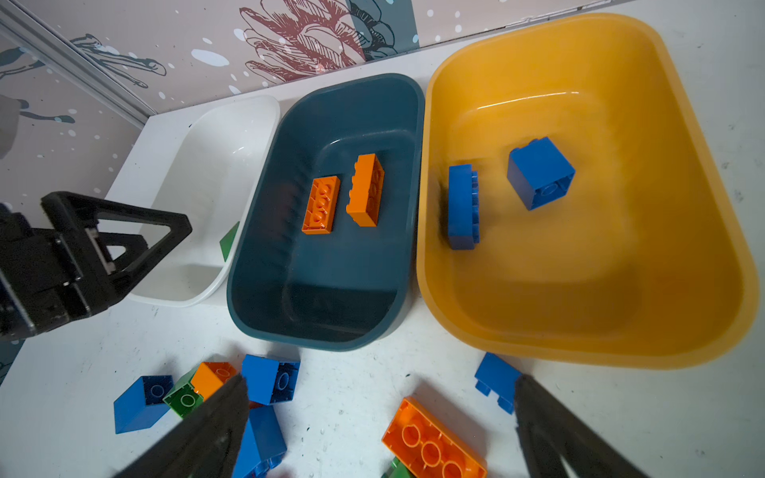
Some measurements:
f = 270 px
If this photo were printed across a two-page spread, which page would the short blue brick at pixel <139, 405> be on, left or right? Left
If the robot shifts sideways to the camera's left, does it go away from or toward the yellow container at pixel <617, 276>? Away from
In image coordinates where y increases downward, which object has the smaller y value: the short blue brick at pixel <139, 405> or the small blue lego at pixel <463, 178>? The small blue lego
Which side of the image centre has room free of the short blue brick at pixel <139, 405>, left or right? Right
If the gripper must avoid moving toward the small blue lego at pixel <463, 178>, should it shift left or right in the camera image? Left
